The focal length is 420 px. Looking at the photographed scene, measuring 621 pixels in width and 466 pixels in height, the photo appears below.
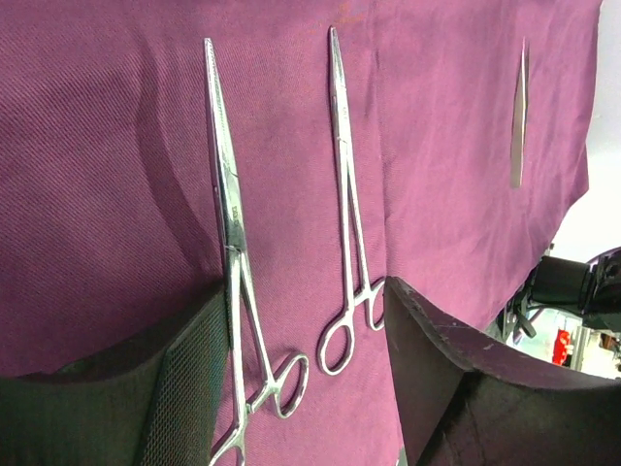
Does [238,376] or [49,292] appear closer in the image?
[49,292]

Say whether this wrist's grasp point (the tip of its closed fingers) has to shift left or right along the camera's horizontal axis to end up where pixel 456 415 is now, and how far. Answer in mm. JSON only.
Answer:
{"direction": "right", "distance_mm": 27}

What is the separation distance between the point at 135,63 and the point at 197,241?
0.055 m

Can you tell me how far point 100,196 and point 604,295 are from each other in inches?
19.83

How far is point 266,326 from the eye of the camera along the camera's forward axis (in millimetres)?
170

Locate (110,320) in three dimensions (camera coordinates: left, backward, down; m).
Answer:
(0.057, -0.117, 0.025)

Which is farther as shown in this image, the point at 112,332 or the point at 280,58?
the point at 280,58

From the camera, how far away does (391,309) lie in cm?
13.1

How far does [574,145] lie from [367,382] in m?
0.542

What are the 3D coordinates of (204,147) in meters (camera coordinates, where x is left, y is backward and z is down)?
(0.033, -0.130, -0.027)

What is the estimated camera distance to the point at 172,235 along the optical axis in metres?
0.128

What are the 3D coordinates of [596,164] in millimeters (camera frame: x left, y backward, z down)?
(-483, -705, -116)

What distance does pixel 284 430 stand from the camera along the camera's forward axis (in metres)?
0.194

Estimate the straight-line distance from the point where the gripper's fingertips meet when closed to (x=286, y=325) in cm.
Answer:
3.8

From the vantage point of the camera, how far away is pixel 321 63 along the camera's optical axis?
0.540 ft

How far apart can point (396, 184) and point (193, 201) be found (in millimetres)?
129

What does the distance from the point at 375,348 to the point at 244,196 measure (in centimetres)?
14.5

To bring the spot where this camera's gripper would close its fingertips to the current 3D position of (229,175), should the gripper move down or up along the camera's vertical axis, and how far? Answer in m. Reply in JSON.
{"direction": "up", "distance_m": 0.038}

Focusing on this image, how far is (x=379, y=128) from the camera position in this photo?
20.5 cm

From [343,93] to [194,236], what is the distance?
8.9cm

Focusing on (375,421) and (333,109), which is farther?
(375,421)

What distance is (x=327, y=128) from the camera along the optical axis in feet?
0.576

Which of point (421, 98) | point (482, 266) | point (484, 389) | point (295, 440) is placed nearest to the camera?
point (484, 389)

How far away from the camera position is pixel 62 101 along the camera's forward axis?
97 millimetres

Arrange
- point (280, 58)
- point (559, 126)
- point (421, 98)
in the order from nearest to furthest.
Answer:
point (280, 58), point (421, 98), point (559, 126)

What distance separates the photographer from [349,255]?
20.3cm

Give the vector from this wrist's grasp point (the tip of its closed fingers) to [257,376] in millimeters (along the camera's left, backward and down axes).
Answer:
(21, -21, 39)
